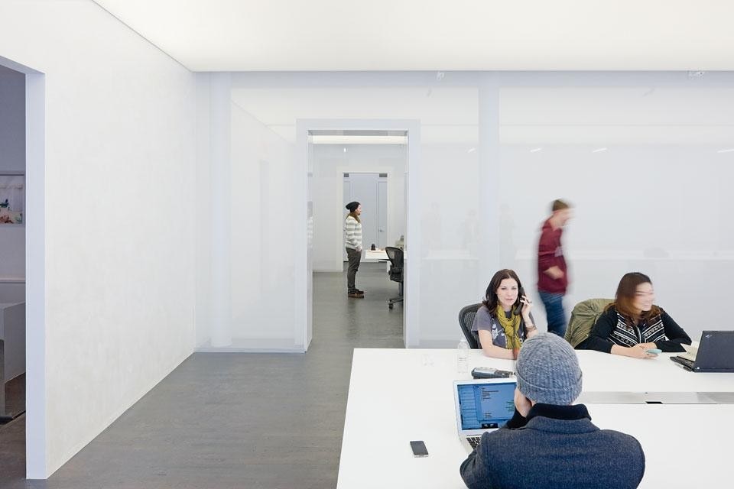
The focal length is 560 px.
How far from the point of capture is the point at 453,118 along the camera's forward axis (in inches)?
254

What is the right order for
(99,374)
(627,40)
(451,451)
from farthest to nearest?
(627,40)
(99,374)
(451,451)

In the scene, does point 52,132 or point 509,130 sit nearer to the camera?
point 52,132

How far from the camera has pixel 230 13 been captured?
4367mm

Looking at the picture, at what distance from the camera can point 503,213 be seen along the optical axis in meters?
6.48

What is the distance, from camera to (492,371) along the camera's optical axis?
3000 millimetres

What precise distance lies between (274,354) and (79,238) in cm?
299

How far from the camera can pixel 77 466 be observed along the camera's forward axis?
3580mm

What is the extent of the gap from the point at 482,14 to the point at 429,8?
1.47 feet

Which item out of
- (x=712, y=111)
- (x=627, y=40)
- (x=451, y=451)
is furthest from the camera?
(x=712, y=111)

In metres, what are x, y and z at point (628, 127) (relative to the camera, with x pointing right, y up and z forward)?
(2.97, 1.33, 6.41)

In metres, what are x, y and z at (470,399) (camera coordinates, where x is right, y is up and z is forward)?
(0.41, -0.62, 2.24)

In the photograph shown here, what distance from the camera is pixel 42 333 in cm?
341

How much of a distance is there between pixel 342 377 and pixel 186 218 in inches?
95.7

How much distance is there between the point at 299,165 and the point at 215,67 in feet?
4.48

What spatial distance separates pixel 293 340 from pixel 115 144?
310 centimetres

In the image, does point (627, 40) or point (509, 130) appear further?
point (509, 130)

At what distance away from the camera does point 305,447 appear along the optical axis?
3.84 metres

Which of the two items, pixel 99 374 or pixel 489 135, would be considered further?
pixel 489 135

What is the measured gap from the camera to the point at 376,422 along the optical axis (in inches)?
97.4

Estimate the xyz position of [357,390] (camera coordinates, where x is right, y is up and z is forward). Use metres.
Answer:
(-0.05, -0.75, 2.90)

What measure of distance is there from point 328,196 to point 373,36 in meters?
9.27

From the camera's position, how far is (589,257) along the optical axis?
646cm
